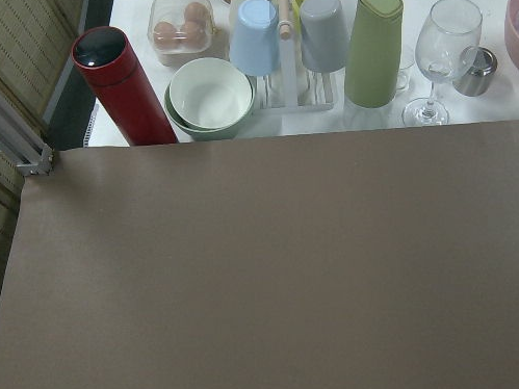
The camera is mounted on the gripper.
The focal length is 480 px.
Operator: Which horizontal direction does the bottle at pixel [104, 57] take toward the cup at pixel [255, 47] in this image, right or left?
Robot: Right
Operator: Looking at the gripper camera image, is the bottle at pixel [104, 57] wider than 40 millimetres? Answer yes or no.
Robot: Yes
